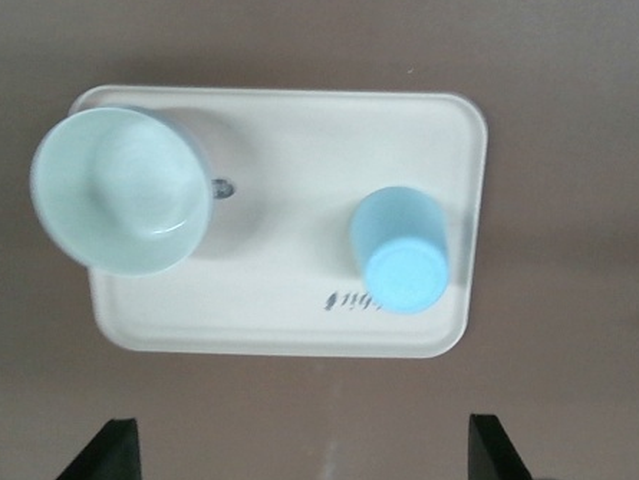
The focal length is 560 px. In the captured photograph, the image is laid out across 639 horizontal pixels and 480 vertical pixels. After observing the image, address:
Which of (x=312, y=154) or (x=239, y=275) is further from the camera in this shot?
(x=239, y=275)

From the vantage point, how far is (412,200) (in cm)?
41.8

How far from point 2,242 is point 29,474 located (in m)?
0.24

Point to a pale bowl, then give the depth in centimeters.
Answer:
(118,190), 41.3 centimeters

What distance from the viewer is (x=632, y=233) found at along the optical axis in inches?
16.97

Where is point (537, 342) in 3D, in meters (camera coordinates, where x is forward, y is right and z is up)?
(0.472, 0.187, -0.088)

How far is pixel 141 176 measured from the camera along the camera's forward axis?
16.08 inches

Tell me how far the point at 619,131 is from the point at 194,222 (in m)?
0.32

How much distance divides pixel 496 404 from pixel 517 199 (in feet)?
0.64

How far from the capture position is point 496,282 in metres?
0.45

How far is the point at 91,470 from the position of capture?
0.13 m

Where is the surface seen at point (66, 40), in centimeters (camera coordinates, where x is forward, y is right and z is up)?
(39.4, -17.9, 14.1)

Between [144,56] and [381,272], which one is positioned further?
[144,56]

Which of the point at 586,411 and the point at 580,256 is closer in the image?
the point at 580,256

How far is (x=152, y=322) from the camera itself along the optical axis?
0.48 metres

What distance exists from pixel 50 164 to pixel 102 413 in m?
0.25

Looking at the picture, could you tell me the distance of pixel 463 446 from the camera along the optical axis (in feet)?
1.70

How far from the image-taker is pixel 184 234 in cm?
41.2
